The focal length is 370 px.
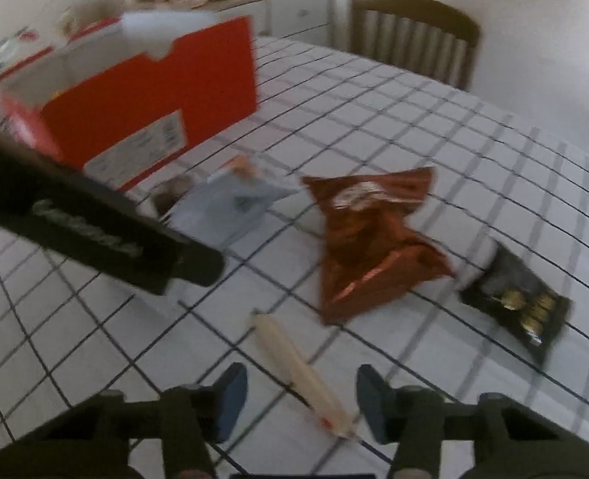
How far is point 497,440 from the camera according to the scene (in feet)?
0.19

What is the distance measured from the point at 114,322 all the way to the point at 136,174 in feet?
0.46

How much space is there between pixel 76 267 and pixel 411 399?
0.24 meters

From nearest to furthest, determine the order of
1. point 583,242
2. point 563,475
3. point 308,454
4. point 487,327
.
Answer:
point 563,475
point 308,454
point 487,327
point 583,242

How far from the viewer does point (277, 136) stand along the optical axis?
13.25 inches

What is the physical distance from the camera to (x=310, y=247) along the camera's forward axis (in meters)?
0.24

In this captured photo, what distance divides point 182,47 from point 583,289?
359 millimetres

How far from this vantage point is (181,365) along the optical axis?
0.19 meters

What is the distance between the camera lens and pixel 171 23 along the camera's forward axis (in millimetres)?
378

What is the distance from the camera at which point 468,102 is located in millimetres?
398

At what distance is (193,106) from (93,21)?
809 mm

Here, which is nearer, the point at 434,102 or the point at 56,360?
the point at 56,360

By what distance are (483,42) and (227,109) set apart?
2.859 ft

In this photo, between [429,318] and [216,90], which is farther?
[216,90]

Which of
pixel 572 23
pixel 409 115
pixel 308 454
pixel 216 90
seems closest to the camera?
pixel 308 454

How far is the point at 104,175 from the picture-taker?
266 mm

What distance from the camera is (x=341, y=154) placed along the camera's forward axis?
0.31 m

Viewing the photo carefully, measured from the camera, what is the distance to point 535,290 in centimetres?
18.0

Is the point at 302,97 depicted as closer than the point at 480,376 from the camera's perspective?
No

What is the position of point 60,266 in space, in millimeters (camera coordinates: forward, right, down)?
(238, -173, 15)

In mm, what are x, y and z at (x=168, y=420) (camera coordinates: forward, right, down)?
(72, -28, 39)

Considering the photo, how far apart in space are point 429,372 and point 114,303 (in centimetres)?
19.1

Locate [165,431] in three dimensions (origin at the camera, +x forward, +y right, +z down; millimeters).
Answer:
(67, -28, 39)
